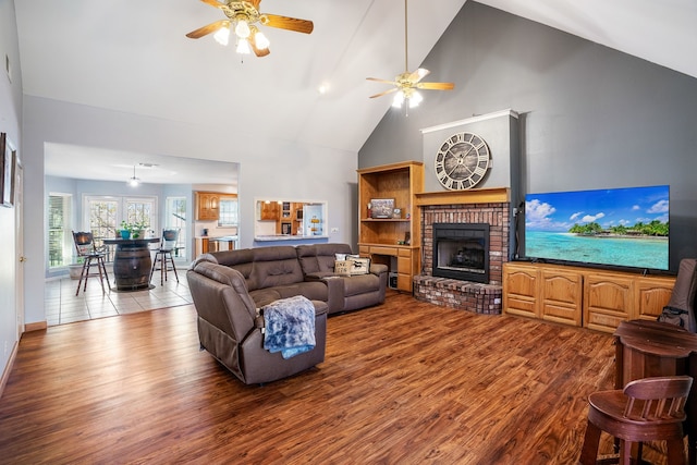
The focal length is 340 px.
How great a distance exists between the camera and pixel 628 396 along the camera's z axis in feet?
5.37

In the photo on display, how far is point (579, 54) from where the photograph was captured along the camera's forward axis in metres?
4.77

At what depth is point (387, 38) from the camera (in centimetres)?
591

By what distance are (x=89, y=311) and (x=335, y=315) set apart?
371 cm

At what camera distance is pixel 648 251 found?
396 cm

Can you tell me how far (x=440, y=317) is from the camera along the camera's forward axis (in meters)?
4.94

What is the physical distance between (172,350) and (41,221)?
8.32 feet

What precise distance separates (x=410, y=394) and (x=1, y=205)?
3458 mm

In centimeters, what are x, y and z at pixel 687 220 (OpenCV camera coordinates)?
(398, -14, 404)

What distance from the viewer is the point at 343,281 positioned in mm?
5090

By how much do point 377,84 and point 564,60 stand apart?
120 inches

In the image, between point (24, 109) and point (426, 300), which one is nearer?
point (24, 109)

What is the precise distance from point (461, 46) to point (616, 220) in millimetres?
3866

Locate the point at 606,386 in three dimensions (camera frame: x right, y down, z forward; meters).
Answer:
(2.16, 1.29, 2.89)

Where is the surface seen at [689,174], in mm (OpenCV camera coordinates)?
(3992, -675, 4027)

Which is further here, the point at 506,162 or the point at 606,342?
the point at 506,162

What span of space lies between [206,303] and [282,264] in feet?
6.95

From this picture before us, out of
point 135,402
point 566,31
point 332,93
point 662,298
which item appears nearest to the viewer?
point 135,402

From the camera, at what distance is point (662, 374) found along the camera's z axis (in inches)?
75.7

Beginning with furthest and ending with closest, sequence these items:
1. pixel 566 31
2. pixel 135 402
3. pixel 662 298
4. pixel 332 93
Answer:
pixel 332 93 > pixel 566 31 > pixel 662 298 > pixel 135 402

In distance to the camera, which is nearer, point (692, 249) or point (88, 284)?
point (692, 249)

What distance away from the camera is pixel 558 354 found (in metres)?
3.59

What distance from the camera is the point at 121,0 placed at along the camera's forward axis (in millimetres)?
3758
